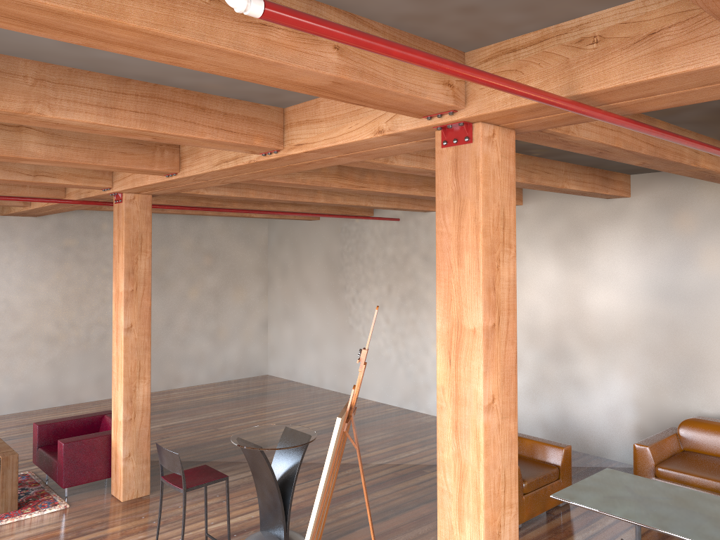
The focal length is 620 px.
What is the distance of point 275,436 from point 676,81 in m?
4.16

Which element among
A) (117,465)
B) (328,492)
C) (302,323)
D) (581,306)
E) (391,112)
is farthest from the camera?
(302,323)

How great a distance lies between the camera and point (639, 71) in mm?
2313

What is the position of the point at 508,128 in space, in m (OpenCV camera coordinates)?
(0.75, -0.57, 3.14)

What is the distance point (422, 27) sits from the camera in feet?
8.55

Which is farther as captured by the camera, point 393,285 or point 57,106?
point 393,285

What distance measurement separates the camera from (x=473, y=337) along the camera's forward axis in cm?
300

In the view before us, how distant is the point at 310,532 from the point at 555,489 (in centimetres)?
344

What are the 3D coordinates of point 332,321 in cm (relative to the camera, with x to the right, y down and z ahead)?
(-51, 147, 1136)

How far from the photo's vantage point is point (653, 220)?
7.12m

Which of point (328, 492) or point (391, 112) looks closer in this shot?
point (391, 112)

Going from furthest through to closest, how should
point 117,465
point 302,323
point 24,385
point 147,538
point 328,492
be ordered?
1. point 302,323
2. point 24,385
3. point 117,465
4. point 147,538
5. point 328,492

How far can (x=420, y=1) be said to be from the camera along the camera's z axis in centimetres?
234

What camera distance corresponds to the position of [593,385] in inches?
300

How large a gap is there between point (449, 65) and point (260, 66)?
714 millimetres

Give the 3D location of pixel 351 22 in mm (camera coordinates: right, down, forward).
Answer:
(-32, -857, 2446)

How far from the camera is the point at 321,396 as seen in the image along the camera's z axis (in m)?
10.9

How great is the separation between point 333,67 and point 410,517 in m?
4.76

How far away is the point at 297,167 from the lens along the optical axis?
4528mm

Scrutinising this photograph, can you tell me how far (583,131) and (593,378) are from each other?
4.86m

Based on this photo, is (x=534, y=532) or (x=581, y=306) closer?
(x=534, y=532)

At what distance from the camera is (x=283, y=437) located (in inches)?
206

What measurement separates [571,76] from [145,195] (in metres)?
4.95
